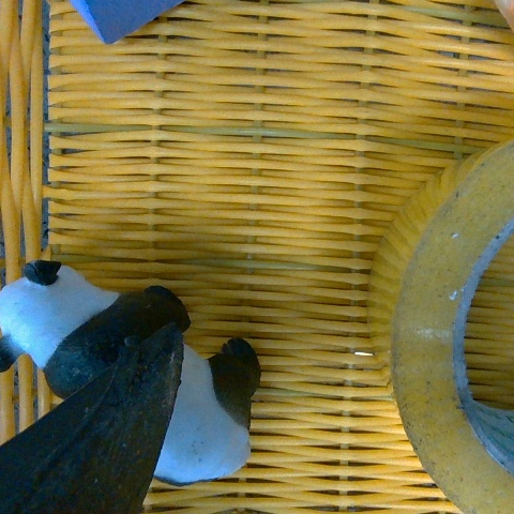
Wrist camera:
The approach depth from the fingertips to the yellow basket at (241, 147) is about 6.3 cm.
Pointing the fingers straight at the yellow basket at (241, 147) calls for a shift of 3.6 cm to the left and 2.9 cm up.
